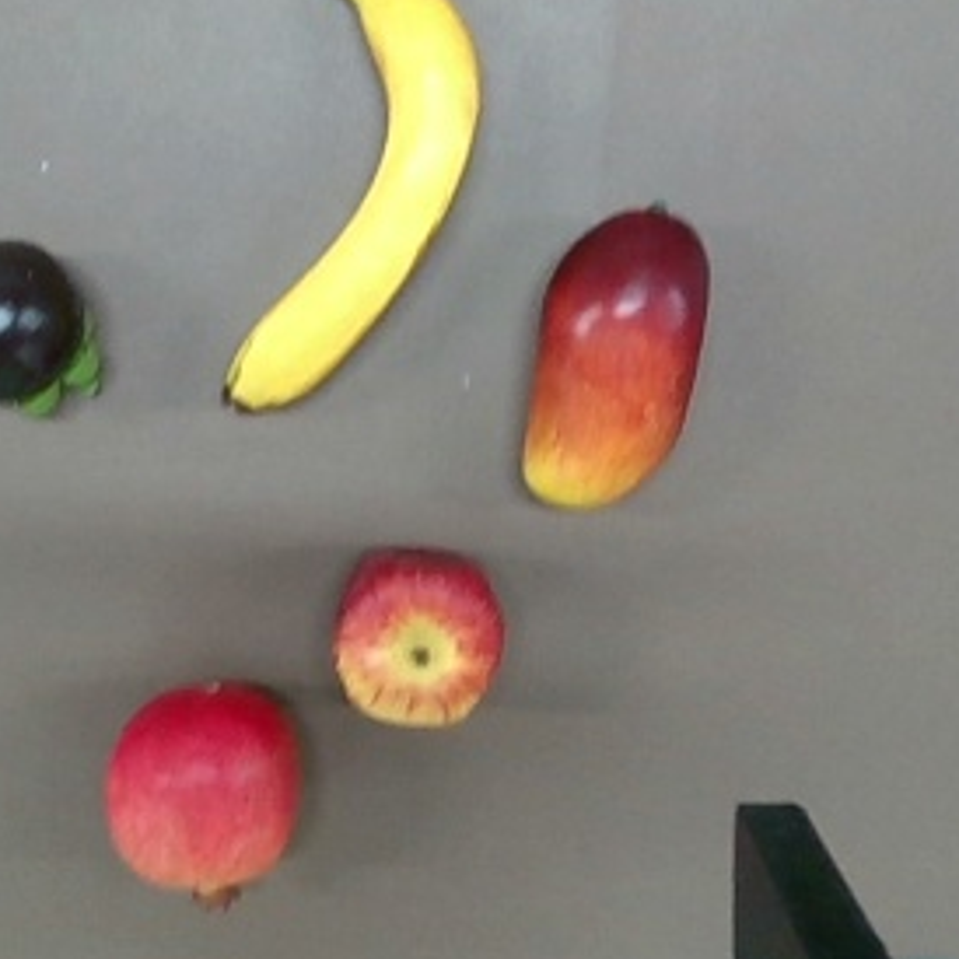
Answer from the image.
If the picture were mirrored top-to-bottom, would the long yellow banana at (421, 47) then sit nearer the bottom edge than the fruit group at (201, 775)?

yes

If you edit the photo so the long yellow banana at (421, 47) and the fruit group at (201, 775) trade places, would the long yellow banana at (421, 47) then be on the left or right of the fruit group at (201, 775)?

left

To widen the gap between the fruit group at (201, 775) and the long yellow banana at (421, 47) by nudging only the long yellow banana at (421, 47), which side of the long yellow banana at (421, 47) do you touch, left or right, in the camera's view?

left

